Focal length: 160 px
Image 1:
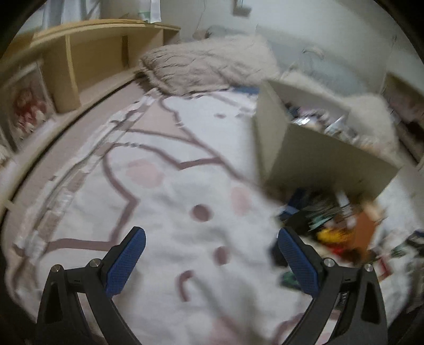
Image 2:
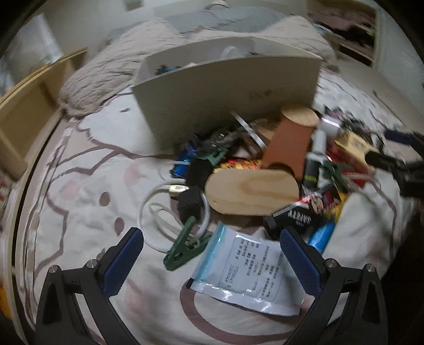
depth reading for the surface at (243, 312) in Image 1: 4 inches
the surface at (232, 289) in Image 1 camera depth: 5 inches
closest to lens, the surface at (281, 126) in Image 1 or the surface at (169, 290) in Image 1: the surface at (169, 290) in Image 1
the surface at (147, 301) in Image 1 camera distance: 4 inches
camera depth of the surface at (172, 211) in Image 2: 7 inches
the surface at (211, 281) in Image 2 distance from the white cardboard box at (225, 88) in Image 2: 9 inches
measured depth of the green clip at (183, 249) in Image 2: 5 inches
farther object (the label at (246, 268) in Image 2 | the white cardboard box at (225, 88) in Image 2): the white cardboard box
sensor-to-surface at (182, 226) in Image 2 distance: 6 inches
